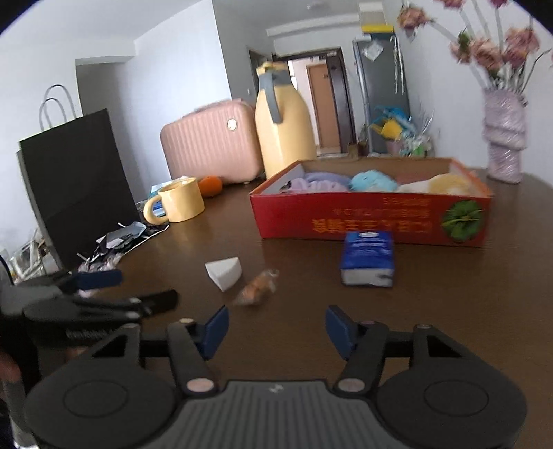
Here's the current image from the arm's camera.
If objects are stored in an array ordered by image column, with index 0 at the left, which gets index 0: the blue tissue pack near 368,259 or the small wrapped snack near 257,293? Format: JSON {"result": "the small wrapped snack"}
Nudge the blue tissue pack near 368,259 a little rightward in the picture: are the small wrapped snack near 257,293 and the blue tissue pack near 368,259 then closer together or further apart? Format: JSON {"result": "further apart"}
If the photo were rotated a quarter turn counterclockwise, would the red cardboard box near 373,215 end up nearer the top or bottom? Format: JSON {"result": "top"}
